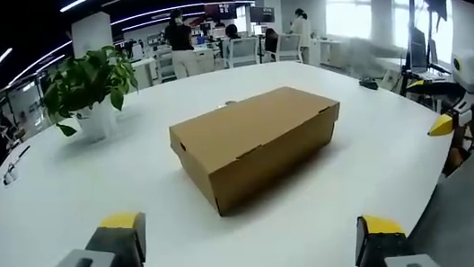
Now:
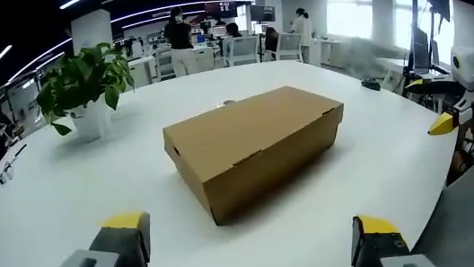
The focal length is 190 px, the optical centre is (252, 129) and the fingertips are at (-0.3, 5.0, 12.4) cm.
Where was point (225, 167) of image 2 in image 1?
[229, 160]
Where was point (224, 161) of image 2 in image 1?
[229, 154]
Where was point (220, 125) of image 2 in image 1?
[222, 124]
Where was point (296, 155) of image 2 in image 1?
[295, 151]
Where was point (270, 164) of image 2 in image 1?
[270, 159]
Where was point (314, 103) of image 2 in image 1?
[311, 103]
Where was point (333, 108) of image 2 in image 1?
[329, 106]
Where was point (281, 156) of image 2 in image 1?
[281, 151]
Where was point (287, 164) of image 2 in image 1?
[286, 159]
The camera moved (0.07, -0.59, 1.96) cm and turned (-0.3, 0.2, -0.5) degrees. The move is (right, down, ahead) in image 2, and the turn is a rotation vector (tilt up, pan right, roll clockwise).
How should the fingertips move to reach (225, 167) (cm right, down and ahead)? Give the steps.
Same point in image 1: (229, 160)
Lens distortion: small
Without the rotation = (229, 160) rotated by (0.3, -0.2, 0.5) degrees = (228, 159)
Disparity in y = 159 - 167 = -8 px, too small to triangulate
Depth by eye ≈ 20.3 cm
Right of the camera = (x - centre x) * depth / focal length = (225 - 252) * 20.3 / 190 = -2.9 cm
Down from the camera = (y - centre y) * depth / focal length = (167 - 129) * 20.3 / 190 = 4.1 cm
From the fingertips = (right, down, depth) - fingertips = (-2.9, 4.1, 20.3) - (-0.3, 5.0, 12.4) = (-2.6, -0.9, 7.9) cm
Between the fingers? no
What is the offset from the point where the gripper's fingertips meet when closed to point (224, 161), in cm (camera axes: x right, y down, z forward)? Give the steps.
Same point in image 1: (229, 154)
Lens distortion: small
Without the rotation = (229, 154) rotated by (0.3, -0.2, 0.5) degrees = (228, 153)
Disparity in y = 153 - 161 = -8 px, too small to triangulate
Depth by eye ≈ 21.3 cm
Right of the camera = (x - centre x) * depth / focal length = (224 - 252) * 21.3 / 190 = -3.1 cm
Down from the camera = (y - centre y) * depth / focal length = (161 - 129) * 21.3 / 190 = 3.6 cm
From the fingertips = (right, down, depth) - fingertips = (-3.1, 3.6, 21.3) - (-0.3, 5.0, 12.4) = (-2.8, -1.4, 8.9) cm
Between the fingers? no
